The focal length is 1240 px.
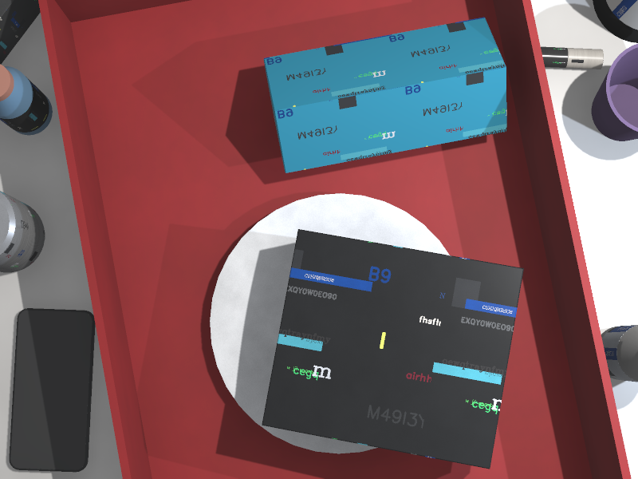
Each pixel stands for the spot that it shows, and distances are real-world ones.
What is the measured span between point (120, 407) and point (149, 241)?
0.181m

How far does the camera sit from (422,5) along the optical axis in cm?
114.2

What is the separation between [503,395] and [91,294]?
0.380 meters

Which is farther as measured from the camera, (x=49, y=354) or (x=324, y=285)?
(x=49, y=354)

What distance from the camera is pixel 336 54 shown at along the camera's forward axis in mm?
1072

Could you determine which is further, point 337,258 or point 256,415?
point 256,415

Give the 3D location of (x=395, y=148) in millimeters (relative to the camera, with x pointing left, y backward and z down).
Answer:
(-66, -1078, -80)

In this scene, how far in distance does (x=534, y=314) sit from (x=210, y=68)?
372 mm

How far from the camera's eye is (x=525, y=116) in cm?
109.6

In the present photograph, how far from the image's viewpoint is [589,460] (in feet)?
3.616

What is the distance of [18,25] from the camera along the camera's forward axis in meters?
1.112

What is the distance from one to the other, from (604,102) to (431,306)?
0.233 metres

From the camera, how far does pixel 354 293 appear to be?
3.338 feet

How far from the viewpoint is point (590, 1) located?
1147 millimetres

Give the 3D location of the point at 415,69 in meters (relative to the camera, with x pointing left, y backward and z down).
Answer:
(-0.082, -1.046, -0.144)

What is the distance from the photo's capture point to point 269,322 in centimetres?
111.1

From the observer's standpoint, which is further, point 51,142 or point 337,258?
point 51,142
